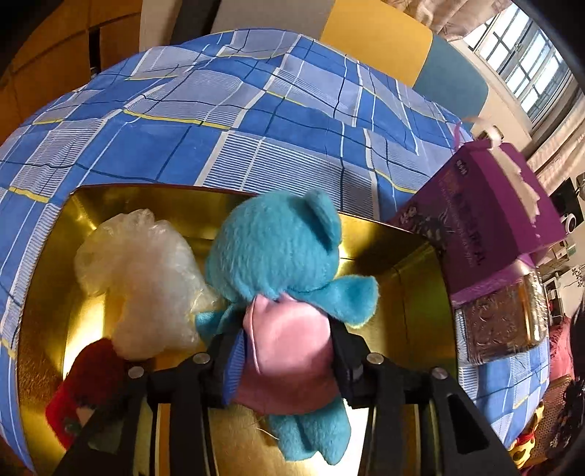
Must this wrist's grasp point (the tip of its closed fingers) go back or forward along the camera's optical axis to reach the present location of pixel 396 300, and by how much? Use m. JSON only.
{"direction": "forward", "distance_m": 0.044}

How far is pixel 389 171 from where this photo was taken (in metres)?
0.27

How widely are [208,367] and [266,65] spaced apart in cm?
47.1

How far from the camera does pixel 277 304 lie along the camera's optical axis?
9.7 cm

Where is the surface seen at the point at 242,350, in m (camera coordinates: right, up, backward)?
(-0.019, -0.041, -0.089)

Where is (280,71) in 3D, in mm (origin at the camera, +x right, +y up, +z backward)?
(-11, 344, -316)

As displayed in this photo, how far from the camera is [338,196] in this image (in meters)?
0.21

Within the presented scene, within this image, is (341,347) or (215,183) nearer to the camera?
(341,347)

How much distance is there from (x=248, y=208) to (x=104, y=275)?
86 mm

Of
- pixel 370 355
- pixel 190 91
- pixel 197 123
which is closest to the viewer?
pixel 370 355

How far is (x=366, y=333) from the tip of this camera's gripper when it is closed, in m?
0.07

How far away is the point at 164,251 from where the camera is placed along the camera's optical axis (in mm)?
104

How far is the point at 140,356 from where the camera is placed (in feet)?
0.30

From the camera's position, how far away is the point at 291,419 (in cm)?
9.2

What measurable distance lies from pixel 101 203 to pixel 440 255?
254 mm

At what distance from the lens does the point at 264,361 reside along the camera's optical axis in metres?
0.09

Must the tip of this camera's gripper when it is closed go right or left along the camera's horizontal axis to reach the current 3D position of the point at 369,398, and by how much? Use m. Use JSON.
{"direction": "right", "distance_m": 0.029}

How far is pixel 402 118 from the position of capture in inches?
17.15

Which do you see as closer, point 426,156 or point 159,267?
point 159,267

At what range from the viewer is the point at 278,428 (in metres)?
0.09

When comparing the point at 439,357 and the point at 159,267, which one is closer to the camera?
the point at 159,267

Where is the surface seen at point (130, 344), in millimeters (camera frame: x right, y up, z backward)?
(-79, -45, -87)

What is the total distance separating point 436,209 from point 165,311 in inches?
7.89

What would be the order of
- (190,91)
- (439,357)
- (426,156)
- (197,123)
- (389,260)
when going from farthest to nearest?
(426,156) > (190,91) > (197,123) > (389,260) > (439,357)

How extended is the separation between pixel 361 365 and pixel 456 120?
0.90m

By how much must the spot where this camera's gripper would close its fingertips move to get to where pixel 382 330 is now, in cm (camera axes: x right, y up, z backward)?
(7.7, -2.5, -3.1)

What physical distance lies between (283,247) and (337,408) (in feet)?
0.27
